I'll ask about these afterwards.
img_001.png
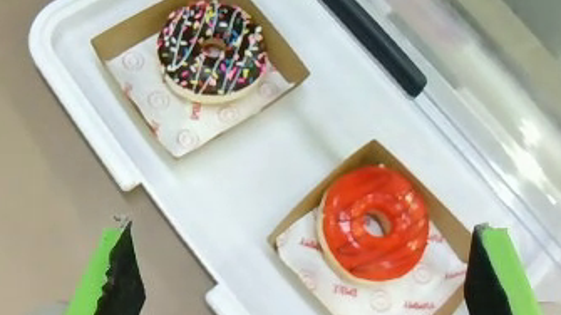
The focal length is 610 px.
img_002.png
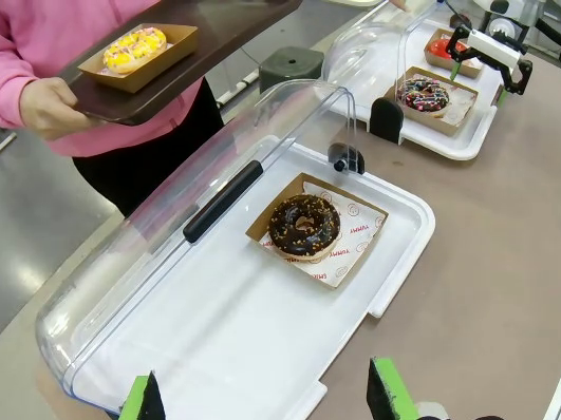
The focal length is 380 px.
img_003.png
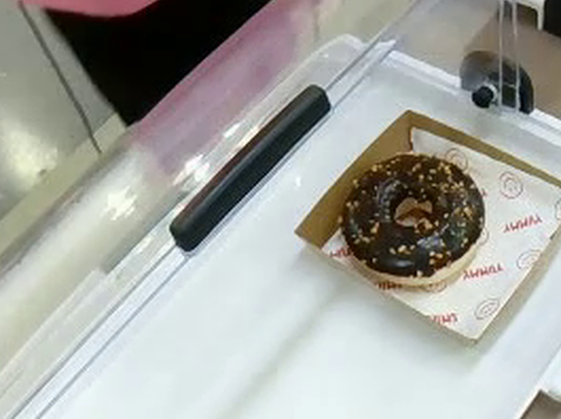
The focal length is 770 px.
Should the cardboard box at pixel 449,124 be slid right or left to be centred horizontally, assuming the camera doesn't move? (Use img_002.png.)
left
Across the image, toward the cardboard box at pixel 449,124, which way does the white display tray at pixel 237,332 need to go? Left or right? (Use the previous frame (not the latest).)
right
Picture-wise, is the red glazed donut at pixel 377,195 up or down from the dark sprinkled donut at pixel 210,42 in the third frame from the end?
down
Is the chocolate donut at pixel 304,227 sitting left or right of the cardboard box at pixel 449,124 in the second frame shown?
left
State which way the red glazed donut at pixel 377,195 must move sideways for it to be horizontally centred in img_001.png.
left
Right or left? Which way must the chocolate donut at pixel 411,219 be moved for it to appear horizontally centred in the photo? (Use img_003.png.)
left
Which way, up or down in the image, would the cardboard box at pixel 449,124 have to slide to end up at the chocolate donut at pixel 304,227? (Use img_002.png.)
down
